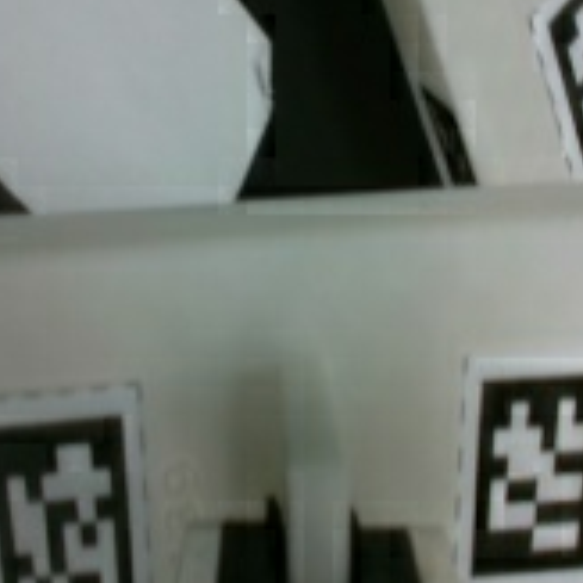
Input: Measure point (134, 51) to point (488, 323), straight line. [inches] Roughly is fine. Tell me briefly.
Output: Estimated: 3 in.
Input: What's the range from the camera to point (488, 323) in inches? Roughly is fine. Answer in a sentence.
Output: It's 3 in away.
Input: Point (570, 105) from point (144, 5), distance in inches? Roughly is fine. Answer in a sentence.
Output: They're about 4 in apart.
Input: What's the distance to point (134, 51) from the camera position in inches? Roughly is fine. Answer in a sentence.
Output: It's 5 in away.
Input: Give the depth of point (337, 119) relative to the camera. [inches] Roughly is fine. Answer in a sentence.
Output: The depth is 6 in.
